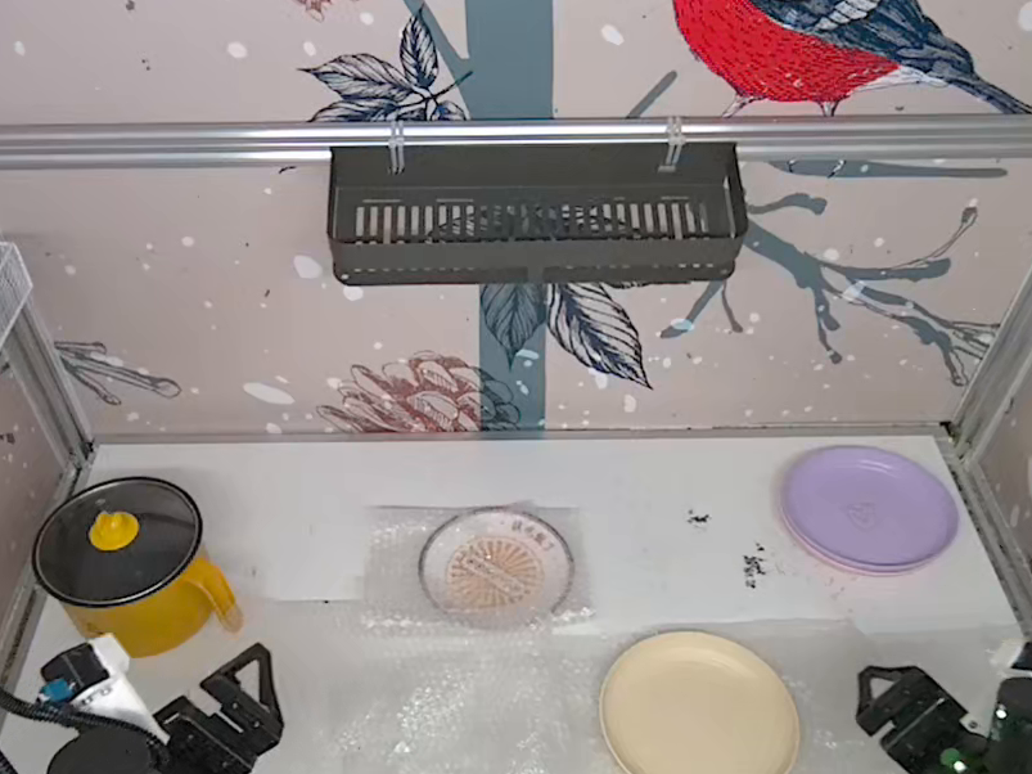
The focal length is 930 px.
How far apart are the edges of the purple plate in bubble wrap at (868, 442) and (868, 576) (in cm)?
20.1
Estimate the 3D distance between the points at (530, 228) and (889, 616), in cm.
60.0
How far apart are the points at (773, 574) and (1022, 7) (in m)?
0.61
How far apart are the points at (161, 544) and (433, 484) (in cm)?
35.5
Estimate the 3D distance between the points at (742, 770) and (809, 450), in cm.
47.1
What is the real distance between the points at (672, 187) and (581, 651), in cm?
49.1
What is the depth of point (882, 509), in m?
1.14
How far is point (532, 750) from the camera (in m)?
0.89
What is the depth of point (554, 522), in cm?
112.8
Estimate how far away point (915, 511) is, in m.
1.14
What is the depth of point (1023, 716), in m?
0.61
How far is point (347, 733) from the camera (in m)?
0.94
